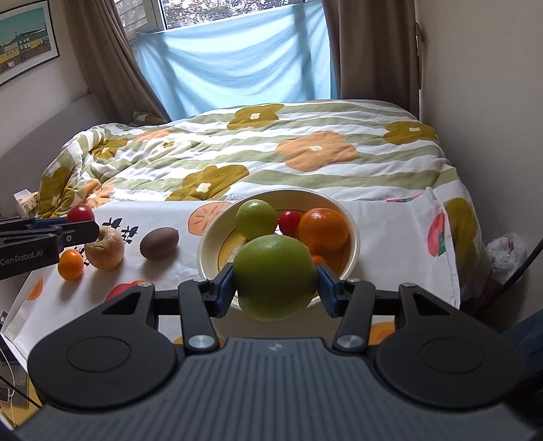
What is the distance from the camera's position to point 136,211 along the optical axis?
473 millimetres

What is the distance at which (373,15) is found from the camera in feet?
3.219

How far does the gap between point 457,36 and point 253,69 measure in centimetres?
123.0

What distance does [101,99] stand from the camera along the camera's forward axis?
4.819 feet

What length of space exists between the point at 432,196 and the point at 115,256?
0.499 meters

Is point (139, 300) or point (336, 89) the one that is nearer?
point (139, 300)

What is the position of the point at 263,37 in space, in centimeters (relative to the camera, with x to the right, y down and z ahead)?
(-6.4, -106.7, 132.3)

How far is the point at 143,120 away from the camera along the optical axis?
1620mm

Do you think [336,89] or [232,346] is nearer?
[232,346]

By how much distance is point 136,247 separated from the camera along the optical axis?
391 millimetres

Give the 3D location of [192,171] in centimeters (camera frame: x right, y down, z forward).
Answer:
(-32.2, -14.6, 95.9)

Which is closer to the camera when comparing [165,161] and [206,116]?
[165,161]

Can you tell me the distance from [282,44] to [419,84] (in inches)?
33.65

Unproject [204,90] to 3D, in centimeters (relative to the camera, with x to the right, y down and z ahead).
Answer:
(-48.7, -81.8, 158.3)

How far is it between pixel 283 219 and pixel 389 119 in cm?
94.9

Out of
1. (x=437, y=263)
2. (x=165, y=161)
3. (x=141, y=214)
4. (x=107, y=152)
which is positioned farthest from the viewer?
(x=107, y=152)

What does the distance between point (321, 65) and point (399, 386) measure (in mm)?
1684

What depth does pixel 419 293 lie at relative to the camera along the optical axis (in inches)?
3.12

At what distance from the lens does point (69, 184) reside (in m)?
0.914

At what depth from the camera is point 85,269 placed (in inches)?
14.27

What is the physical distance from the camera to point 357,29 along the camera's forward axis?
3.459 ft

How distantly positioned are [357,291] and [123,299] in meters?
0.087

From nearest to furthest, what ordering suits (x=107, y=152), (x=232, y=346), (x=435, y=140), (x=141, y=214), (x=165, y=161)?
1. (x=232, y=346)
2. (x=141, y=214)
3. (x=435, y=140)
4. (x=165, y=161)
5. (x=107, y=152)
